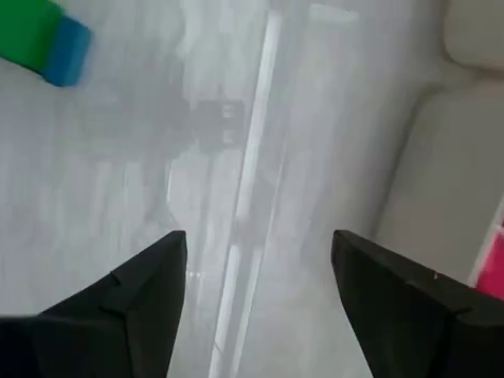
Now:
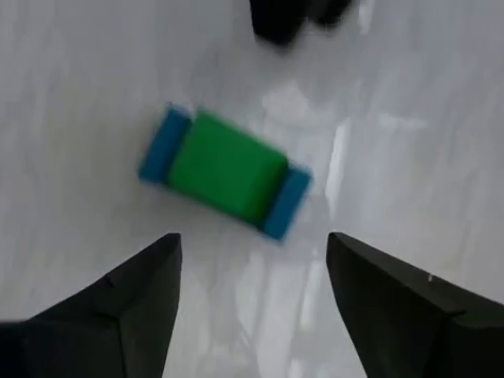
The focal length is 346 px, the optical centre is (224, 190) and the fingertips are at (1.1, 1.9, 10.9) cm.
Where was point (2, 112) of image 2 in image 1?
out of view
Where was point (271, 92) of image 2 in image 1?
out of view
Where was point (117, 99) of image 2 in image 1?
out of view
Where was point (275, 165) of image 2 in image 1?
[51, 19]
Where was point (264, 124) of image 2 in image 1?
out of view
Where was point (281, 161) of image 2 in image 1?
[53, 15]
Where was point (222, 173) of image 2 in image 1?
out of view
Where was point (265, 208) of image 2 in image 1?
[44, 57]
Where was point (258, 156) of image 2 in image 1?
[36, 13]
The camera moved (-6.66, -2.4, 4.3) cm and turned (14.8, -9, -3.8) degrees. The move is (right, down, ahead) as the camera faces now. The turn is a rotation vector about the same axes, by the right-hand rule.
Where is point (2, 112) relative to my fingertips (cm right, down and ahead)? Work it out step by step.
In image 1: out of view, so can't triangulate
Depth by eye ~ 15.1 cm
Right of the camera = (x - centre x) * depth / focal length = (2 - 224) * 15.1 / 346 = -9.7 cm
Down from the camera = (y - centre y) * depth / focal length = (112 - 190) * 15.1 / 346 = -3.4 cm
From the fingertips = (right, down, depth) - fingertips = (-9.7, -3.4, 15.1) - (1.1, 1.9, 10.9) = (-10.8, -5.3, 4.2) cm
Between the fingers? no
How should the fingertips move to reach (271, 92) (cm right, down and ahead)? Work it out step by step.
In image 1: out of view, so can't triangulate
Depth by eye ~ 15.6 cm
Right of the camera = (x - centre x) * depth / focal length = (271 - 224) * 15.6 / 346 = 2.1 cm
Down from the camera = (y - centre y) * depth / focal length = (92 - 190) * 15.6 / 346 = -4.4 cm
From the fingertips = (right, down, depth) - fingertips = (2.1, -4.4, 15.6) - (1.1, 1.9, 10.9) = (1.0, -6.3, 4.7) cm
Between the fingers? no
